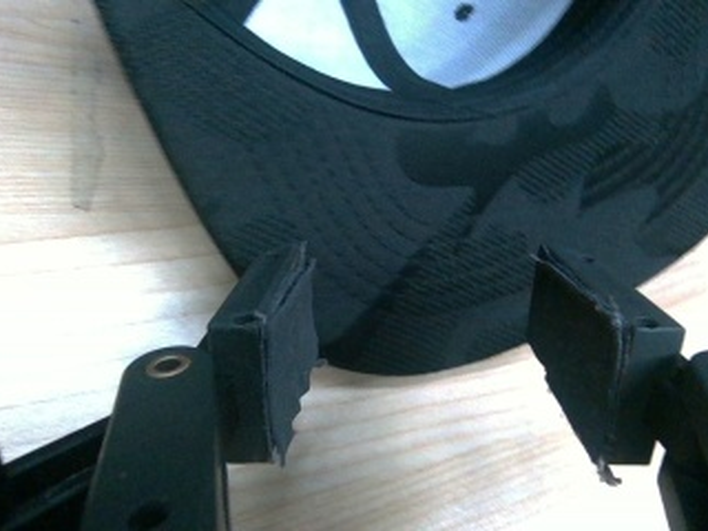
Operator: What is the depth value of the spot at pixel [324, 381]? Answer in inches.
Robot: Maybe 5.1 inches.
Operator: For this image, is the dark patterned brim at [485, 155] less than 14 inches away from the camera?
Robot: Yes
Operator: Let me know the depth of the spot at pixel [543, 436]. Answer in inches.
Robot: I'd say 5.2 inches.
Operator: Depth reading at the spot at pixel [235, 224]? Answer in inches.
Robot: Roughly 4.9 inches.
